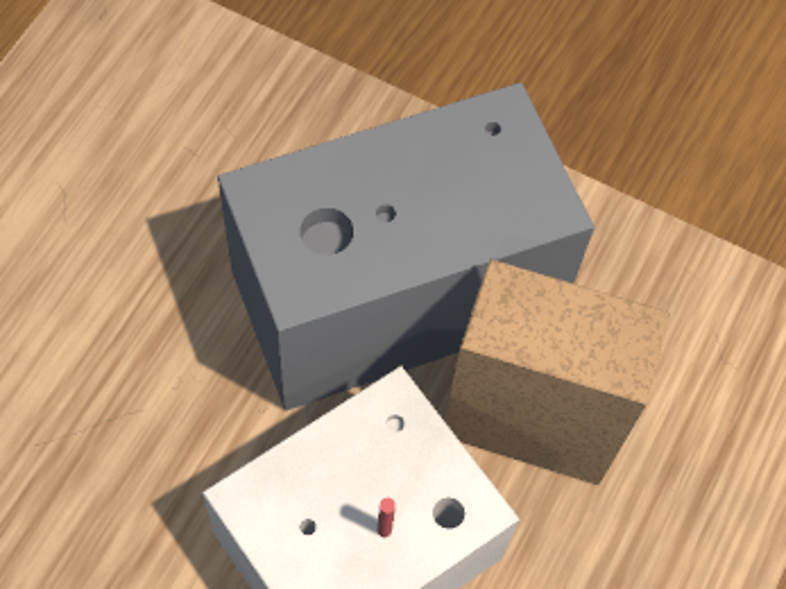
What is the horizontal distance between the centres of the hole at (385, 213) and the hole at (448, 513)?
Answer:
roughly 11 cm
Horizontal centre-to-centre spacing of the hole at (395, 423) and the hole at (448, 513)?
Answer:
roughly 4 cm
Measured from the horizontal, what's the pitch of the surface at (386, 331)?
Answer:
roughly 90°
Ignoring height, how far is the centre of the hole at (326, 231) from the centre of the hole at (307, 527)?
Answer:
roughly 10 cm
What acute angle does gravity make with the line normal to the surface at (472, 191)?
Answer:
roughly 0°
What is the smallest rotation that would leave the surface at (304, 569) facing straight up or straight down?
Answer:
roughly 0°
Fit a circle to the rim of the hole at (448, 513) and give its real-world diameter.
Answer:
roughly 1 cm
